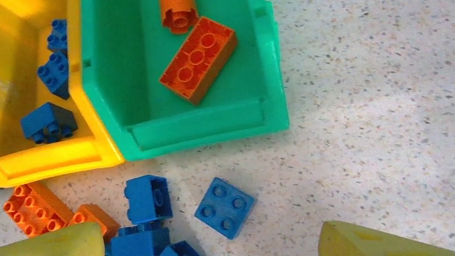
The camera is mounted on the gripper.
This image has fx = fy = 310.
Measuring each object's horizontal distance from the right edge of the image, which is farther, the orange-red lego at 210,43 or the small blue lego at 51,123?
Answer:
the small blue lego
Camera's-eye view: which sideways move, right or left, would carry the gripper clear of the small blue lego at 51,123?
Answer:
right
